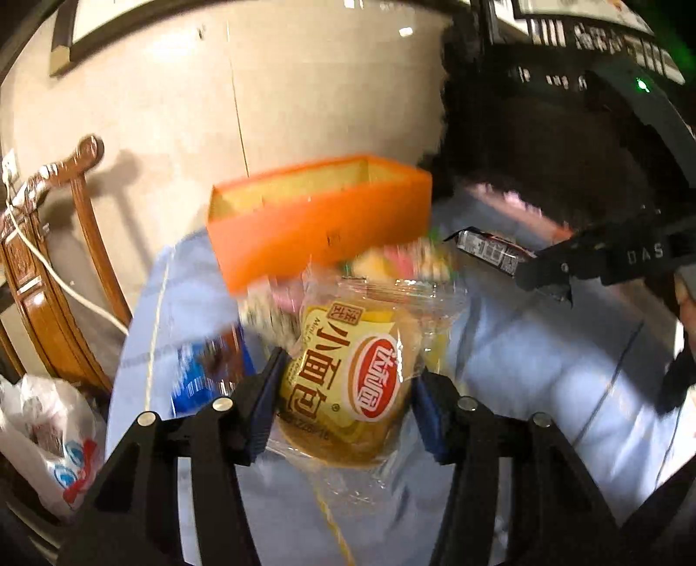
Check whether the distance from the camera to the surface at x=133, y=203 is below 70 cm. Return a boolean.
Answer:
True
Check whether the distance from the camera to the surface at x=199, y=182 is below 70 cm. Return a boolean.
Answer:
True
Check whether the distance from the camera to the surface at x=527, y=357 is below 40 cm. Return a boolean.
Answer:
True
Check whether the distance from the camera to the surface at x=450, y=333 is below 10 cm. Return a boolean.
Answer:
False
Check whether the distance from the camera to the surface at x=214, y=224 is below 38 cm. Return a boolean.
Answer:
True
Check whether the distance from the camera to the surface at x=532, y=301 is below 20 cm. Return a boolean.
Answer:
False
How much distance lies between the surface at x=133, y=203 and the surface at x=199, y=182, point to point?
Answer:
17.0 cm
